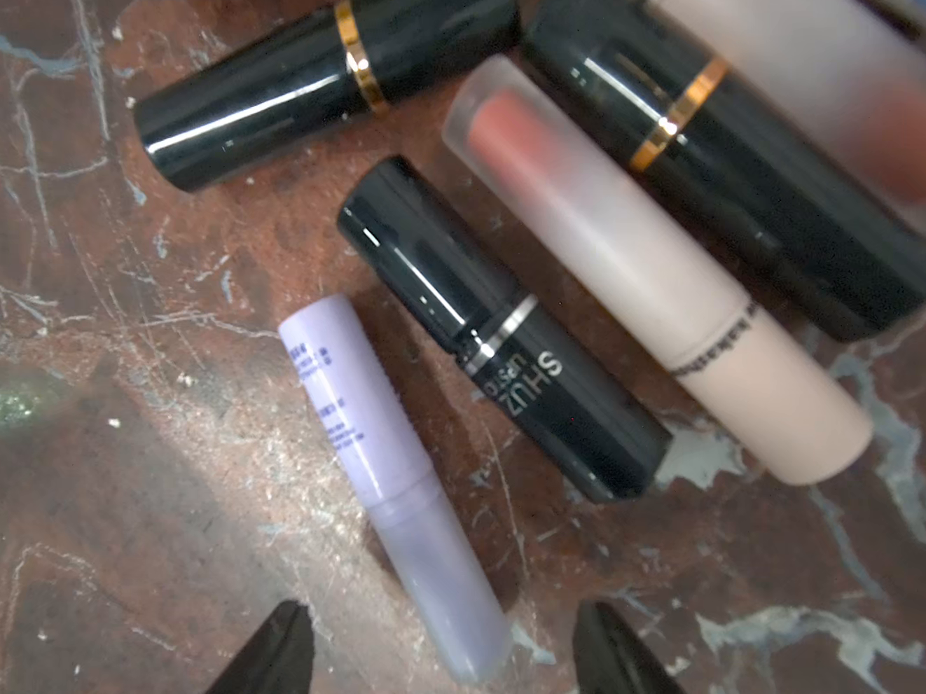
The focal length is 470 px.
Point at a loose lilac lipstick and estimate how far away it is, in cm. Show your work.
Pixel: (394, 482)
Endpoints: (306, 306), (492, 674)
Size in the image = √((492 − 306)² + (674 − 306)²) = 412 px
True size ≈ 8.2 cm
Distance from the camera = focal length × true size / size in the image = 470 × 8.2 / 412 = 9.4 cm
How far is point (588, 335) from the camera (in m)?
0.104
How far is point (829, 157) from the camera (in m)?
0.080
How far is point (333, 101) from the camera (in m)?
0.093
